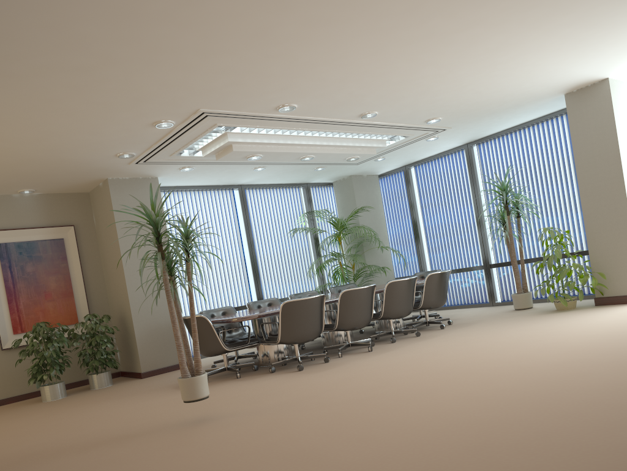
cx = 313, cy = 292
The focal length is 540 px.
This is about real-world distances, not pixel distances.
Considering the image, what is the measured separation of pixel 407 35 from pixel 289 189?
21.3ft

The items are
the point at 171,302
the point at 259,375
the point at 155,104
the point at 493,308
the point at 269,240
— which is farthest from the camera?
the point at 269,240

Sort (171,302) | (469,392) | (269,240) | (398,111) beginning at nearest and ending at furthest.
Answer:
(469,392) → (171,302) → (398,111) → (269,240)

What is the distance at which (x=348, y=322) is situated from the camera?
6.91 m

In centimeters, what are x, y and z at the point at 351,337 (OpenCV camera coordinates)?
(57, 66, 806)

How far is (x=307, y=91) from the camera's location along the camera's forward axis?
5799 mm

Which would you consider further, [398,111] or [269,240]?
[269,240]

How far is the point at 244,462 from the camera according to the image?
3.34 metres

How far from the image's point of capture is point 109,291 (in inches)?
343

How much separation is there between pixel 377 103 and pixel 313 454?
4761mm

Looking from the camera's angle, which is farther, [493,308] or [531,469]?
[493,308]

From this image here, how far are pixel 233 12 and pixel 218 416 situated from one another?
3221 millimetres

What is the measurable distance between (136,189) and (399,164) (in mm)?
5220

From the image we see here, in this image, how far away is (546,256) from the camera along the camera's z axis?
307 inches

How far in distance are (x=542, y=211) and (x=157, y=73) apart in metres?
6.92

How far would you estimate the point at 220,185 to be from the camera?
32.7 feet

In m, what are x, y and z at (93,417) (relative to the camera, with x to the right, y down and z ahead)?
(-2.29, 1.30, 5.64)

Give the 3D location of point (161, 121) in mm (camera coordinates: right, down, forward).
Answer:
(-1668, -1890, 5945)

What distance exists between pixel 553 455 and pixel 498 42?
4.25 metres

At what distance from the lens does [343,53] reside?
4.95m

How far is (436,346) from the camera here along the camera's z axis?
21.3 ft

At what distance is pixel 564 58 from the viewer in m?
6.13

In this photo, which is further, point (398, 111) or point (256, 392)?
point (398, 111)
